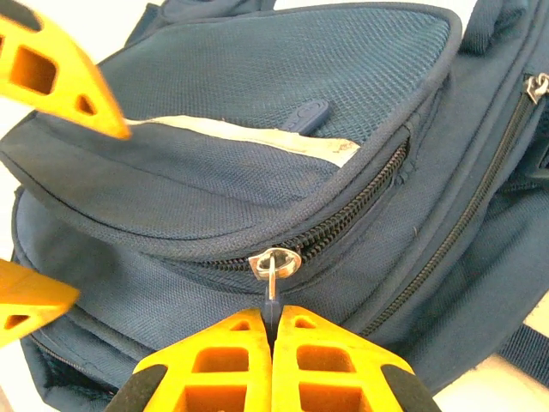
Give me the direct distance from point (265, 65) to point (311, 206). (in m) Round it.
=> 0.09 meters
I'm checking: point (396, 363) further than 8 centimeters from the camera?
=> no
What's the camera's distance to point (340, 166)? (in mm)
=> 96 millimeters
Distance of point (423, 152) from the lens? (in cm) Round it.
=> 12 centimeters
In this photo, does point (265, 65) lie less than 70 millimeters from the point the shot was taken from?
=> no
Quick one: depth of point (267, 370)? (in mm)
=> 62 millimeters
